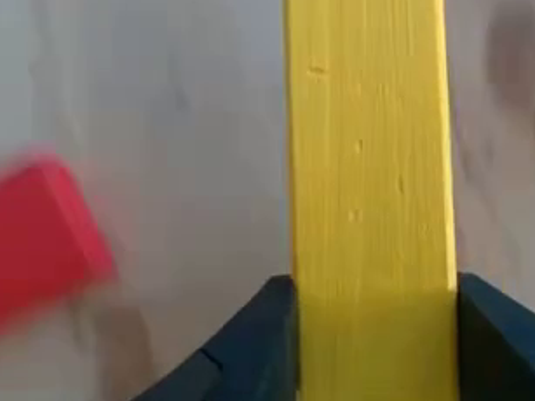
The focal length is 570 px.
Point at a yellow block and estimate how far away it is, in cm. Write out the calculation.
Location: (373, 272)
Endpoints: (291, 171), (449, 165)
Span in pixels = √((449 - 291)² + (171 - 165)²) = 158 px
Physical span ≈ 2.8 cm
Depth = focal length × physical span / span in pixels = 570 × 2.8 / 158 = 10.1 cm
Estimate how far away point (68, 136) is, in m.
0.136
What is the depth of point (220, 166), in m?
0.136
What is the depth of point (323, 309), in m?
0.100
